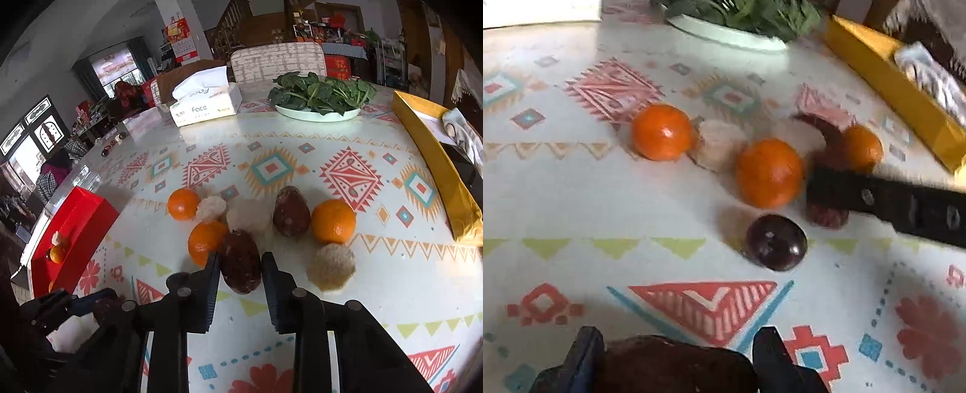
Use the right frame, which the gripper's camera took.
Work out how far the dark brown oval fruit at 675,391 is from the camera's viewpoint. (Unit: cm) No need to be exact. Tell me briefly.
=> About 9 cm.
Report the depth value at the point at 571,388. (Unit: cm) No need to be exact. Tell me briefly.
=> Depth: 7 cm.
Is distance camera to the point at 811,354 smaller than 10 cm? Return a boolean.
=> False
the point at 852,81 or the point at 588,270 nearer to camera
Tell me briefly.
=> Pretty sure it's the point at 588,270.
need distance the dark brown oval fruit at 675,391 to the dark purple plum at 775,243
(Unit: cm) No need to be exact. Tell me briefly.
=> It's about 8 cm.
